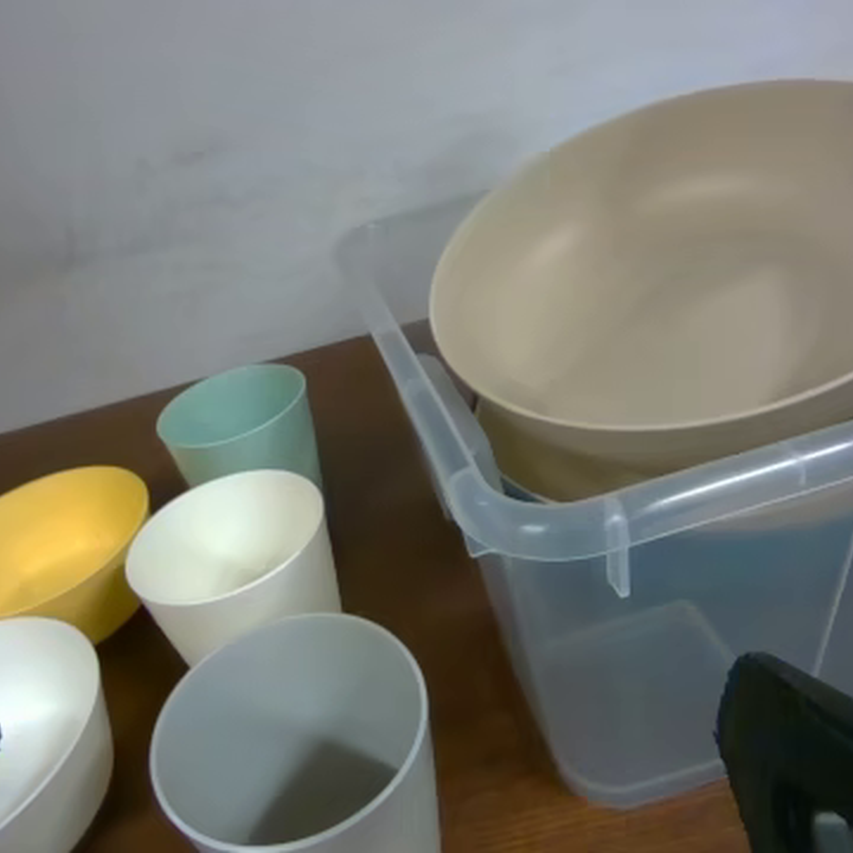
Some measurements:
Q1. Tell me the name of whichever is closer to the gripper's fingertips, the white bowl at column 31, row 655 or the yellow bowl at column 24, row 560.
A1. the white bowl

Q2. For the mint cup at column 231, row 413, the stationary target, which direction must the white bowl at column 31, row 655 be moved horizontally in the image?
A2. right

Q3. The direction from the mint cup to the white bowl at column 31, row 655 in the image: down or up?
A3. down

